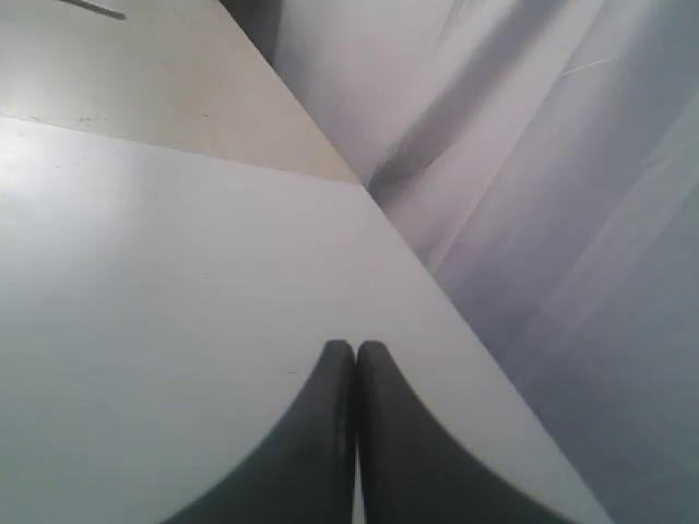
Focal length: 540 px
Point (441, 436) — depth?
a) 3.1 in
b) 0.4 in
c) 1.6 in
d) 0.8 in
a
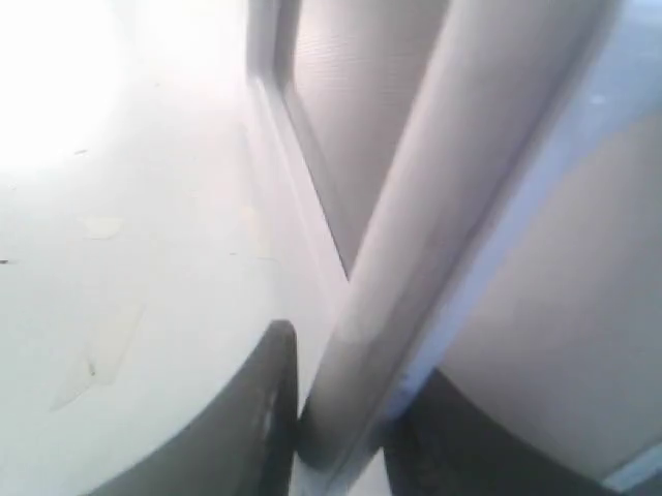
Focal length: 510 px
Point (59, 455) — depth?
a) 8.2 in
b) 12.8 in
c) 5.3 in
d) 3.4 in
a
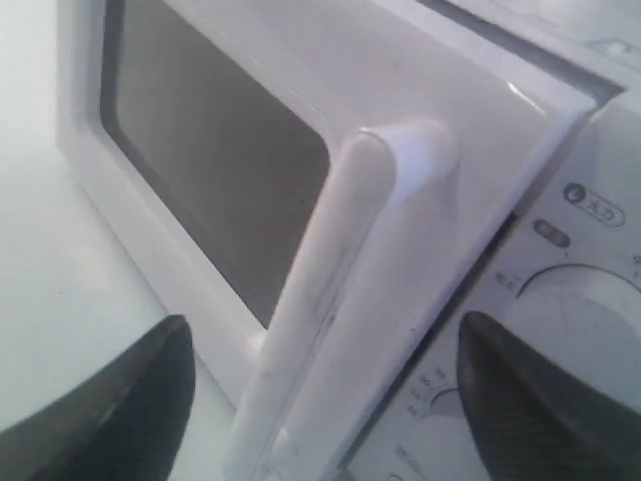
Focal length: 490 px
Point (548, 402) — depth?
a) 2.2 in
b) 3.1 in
b
